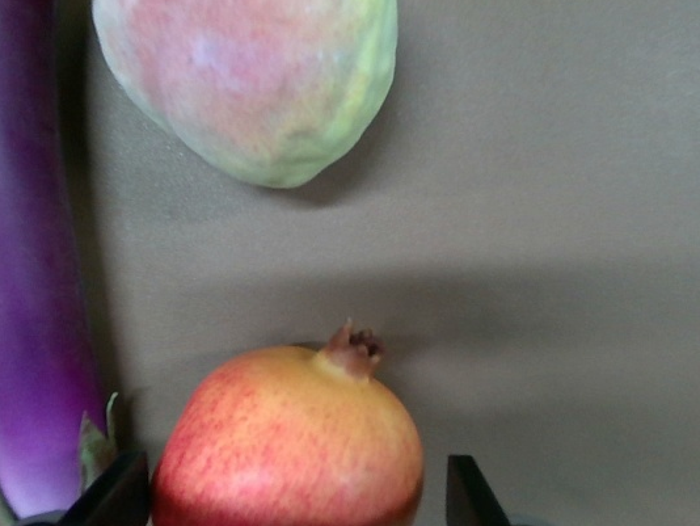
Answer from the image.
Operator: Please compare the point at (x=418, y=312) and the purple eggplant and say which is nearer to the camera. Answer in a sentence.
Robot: Weighing the point at (x=418, y=312) against the purple eggplant for camera distance, the nearer is the purple eggplant.
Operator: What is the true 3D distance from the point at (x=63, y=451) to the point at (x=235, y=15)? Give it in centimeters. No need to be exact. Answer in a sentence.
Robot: The point at (x=235, y=15) lies at a distance from the point at (x=63, y=451) of about 14 cm.
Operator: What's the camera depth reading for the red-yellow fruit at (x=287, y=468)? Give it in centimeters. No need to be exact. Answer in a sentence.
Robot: The estimated depth of the red-yellow fruit at (x=287, y=468) from the camera is 12 cm.
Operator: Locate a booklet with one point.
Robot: I can't find the booklet in this picture.
